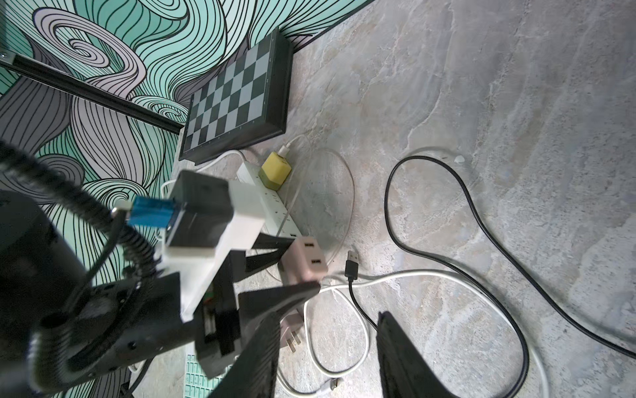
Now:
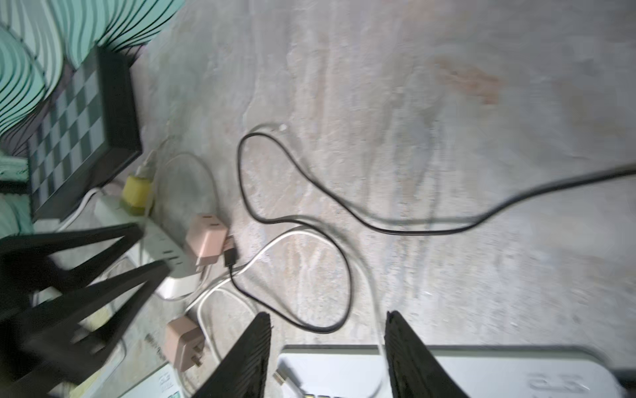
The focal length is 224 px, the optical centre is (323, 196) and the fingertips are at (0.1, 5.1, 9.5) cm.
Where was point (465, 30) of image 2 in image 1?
out of view
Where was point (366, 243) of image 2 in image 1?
[551, 334]
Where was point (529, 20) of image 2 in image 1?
out of view
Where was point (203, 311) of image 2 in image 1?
[306, 300]
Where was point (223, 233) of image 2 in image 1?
[349, 238]
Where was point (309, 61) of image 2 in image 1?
[522, 97]
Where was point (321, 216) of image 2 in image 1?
[488, 274]
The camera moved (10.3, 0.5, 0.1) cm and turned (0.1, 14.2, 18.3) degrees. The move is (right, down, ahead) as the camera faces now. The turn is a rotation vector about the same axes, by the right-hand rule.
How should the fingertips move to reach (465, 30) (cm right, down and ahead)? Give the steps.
Same point in image 1: out of view, so can't triangulate
Depth ≈ 17.2 cm
Right of the camera ≈ 10.9 cm
Down from the camera ≈ -11.9 cm
From the fingertips = (right, down, depth) - fingertips = (10.9, -11.9, 17.2) - (0.1, 5.1, 9.5) = (10.8, -17.0, 7.7) cm
Would the fingertips close on that exact spot? no
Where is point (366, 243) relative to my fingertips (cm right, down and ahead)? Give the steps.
Same point in image 1: (551, 334)
Lens distortion: small
With the camera's turn undone = (551, 334) rotated by (-0.1, -14.2, -18.3) degrees = (483, 252)
Parallax in x = 483 - 366 = 117 px
Pixels from centre = 483 - 323 = 160 px
Depth = (focal length × move right - pixels from centre × move ahead) / parallax = (224 × 10.3 - 160 × 0.1) / 117 = (2307.2 - 16) / 117 = 2291.2 / 117 = 19.6 cm
Right of the camera ≈ 3.8 cm
Down from the camera ≈ 3.8 cm
From the fingertips = (right, down, depth) - fingertips = (3.8, 3.8, 19.6) - (0.1, 5.1, 9.5) = (3.7, -1.3, 10.1) cm
Would the fingertips close on that exact spot? no
